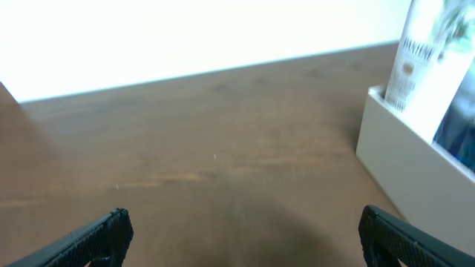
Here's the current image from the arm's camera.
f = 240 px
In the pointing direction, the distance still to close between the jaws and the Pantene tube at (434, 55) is 11 cm.
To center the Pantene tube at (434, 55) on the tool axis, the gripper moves 15 cm right and 5 cm up.
